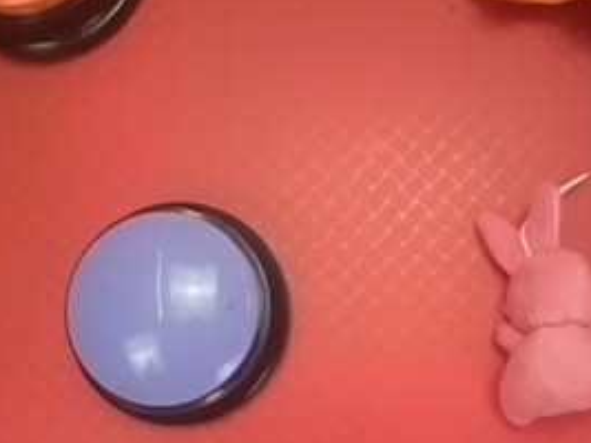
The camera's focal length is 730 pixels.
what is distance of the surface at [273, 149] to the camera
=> approx. 30.9 cm
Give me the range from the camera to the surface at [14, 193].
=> approx. 31.3 cm
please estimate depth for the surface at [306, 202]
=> approx. 30.3 cm
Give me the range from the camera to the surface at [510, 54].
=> approx. 30.9 cm
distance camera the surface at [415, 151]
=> approx. 30.4 cm
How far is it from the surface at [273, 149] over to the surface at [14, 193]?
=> approx. 10.8 cm
